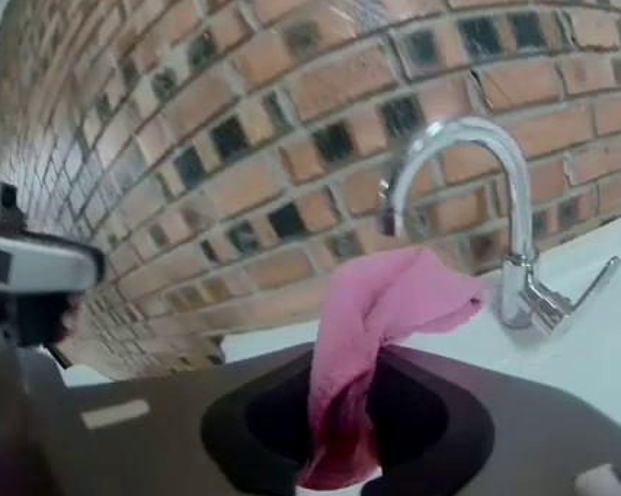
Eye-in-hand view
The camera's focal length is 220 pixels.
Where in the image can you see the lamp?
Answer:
No lamp in this image
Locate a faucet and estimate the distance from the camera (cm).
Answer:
(521,213), 14 centimetres
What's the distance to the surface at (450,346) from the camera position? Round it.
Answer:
About 23 centimetres
